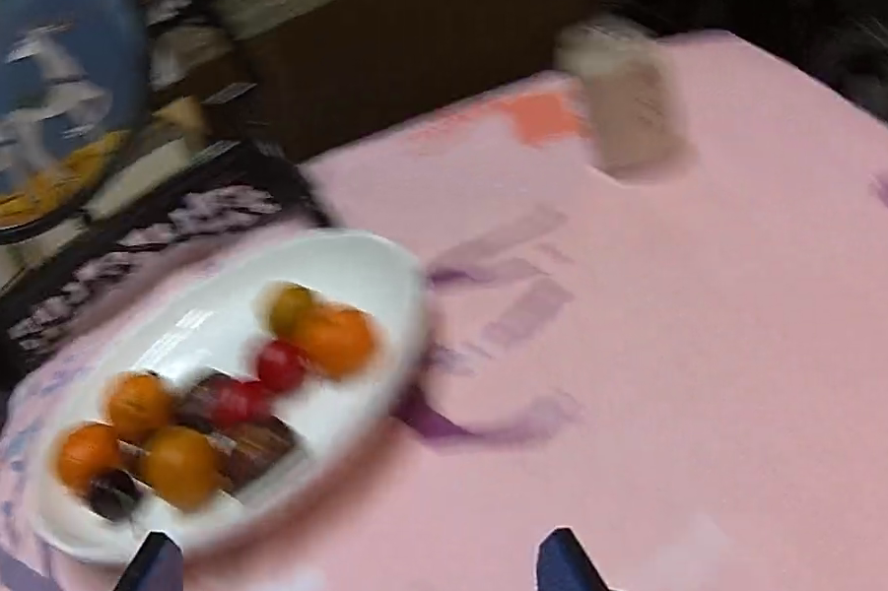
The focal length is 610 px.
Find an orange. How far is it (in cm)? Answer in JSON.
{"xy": [336, 339], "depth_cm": 29.5}
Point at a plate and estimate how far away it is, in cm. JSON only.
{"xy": [211, 325], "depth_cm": 41.5}
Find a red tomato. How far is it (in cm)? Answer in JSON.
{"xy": [282, 365], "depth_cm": 30.8}
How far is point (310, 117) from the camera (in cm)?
114.8
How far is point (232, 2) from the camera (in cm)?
105.5
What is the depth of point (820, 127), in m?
0.28
